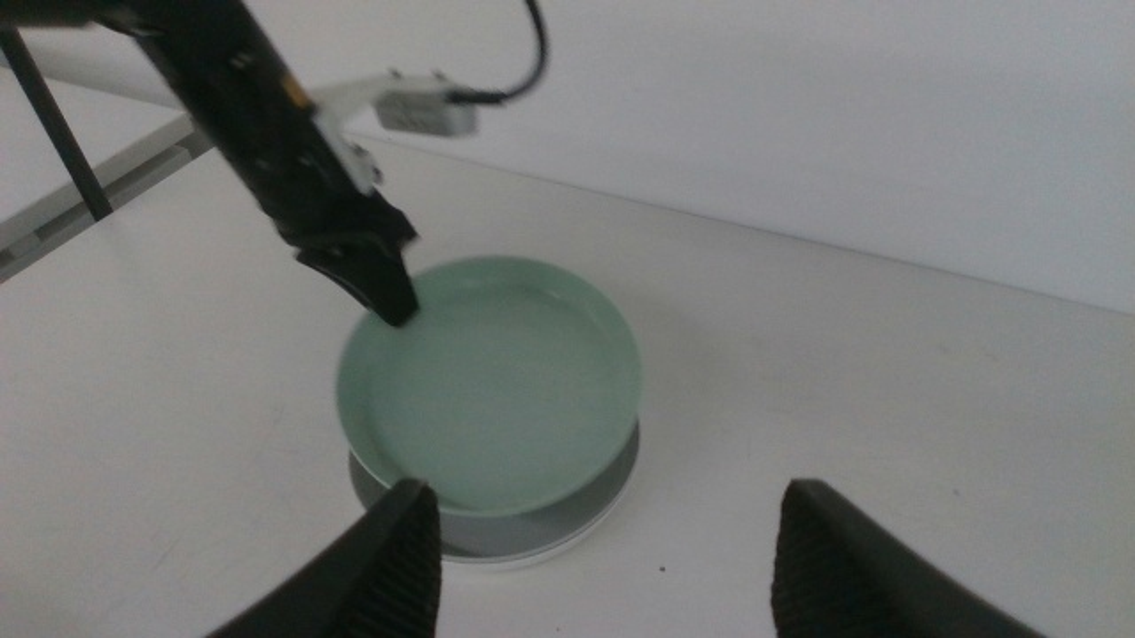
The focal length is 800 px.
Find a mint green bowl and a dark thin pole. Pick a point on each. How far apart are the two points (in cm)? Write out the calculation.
Mint green bowl: pixel (490, 390), depth ≈ 52.5 cm
Dark thin pole: pixel (13, 46), depth ≈ 66.4 cm
Gap in the image plane ≈ 49.1 cm
Depth gap = 66.4 - 52.5 = 13.9 cm
Total distance = sqrt(gap in the image plane^2 + depth gap^2) = sqrt(49.1^2 + 13.9^2) = 51.0 cm
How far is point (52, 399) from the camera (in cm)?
59.4
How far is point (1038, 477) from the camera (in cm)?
49.2
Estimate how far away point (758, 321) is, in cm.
60.1
